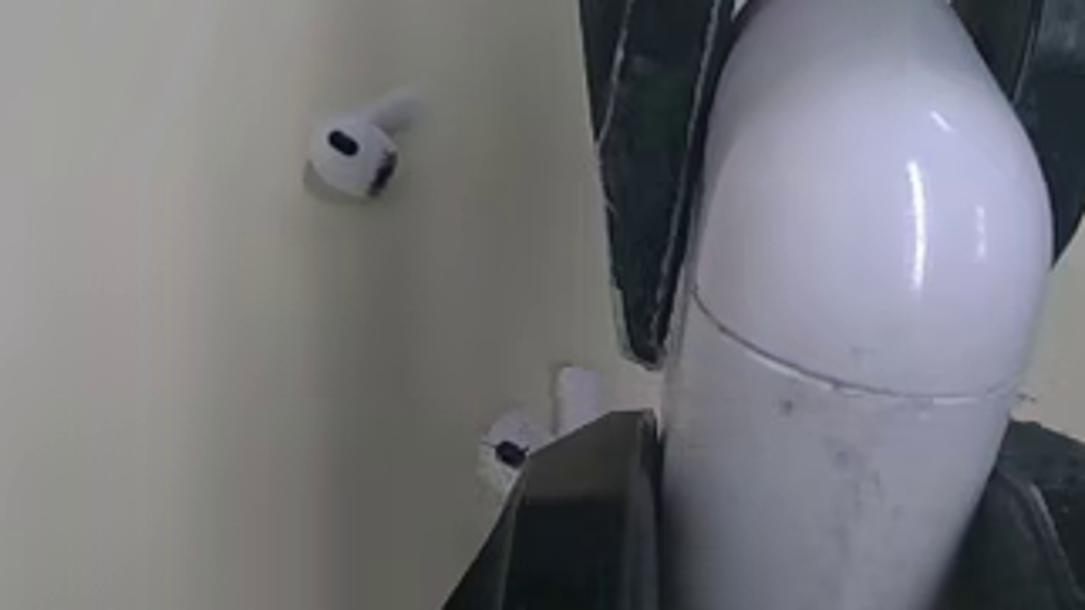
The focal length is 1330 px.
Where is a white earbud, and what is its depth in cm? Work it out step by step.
Pixel: (348, 143)
Edge pixels: (321, 121), (396, 149)
Size in the image = √((396 − 321)² + (149 − 121)²) = 80 px
True size ≈ 1.5 cm
Distance from the camera = focal length × true size ÷ size in the image = 1330 × 1.5 ÷ 80 = 24.9 cm
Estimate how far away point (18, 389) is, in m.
0.21
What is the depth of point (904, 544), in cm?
7.6
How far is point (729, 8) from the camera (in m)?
0.10
